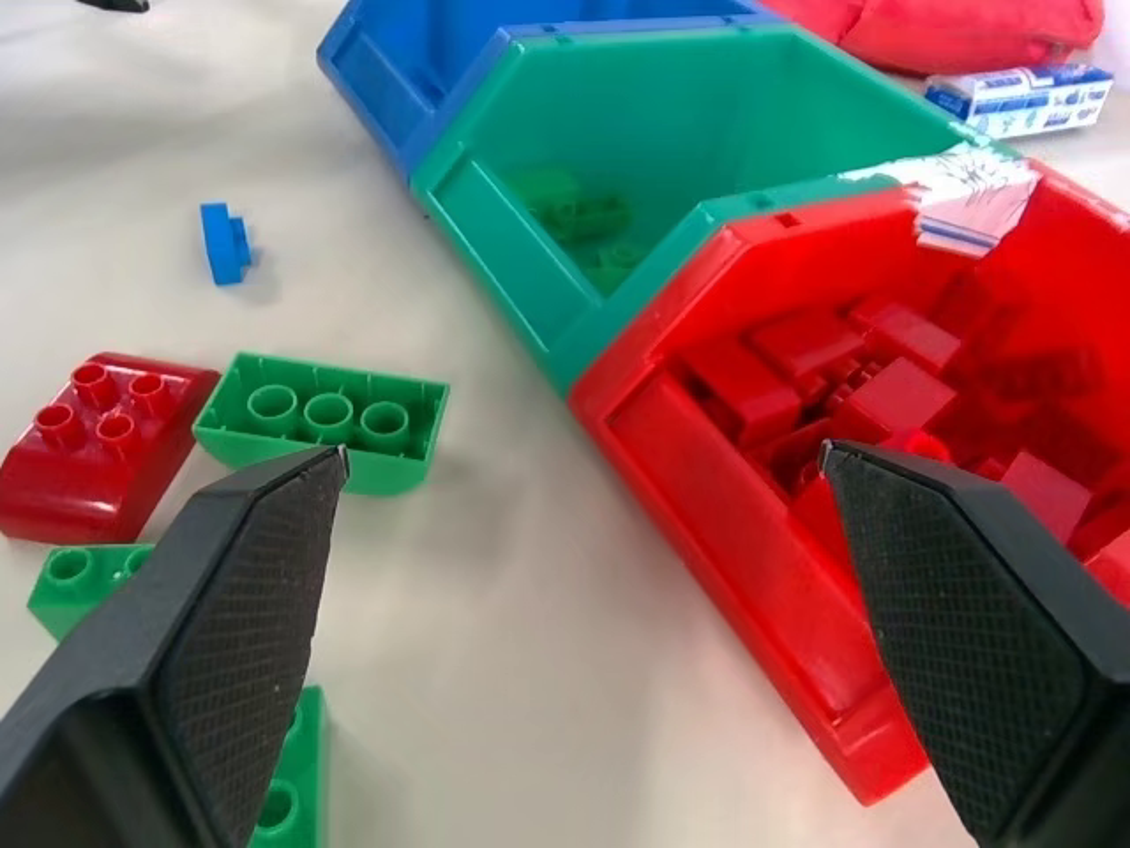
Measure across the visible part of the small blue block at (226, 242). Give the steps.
Real size ≈ 2.9 cm
Opposite edges: (218, 204), (235, 283)
Size in pixels = √((235 - 218)² + (283 - 204)²) = 81 px
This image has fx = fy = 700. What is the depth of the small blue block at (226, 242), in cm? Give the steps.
Depth = focal length × real size / size in pixels = 700 × 2.9 / 81 = 25.1 cm
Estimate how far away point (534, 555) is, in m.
0.197
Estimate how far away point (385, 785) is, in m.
0.149
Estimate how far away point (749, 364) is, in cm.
19.1
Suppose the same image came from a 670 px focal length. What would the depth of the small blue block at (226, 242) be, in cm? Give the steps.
Depth = focal length × real size / size in pixels = 670 × 2.9 / 81 = 24.0 cm
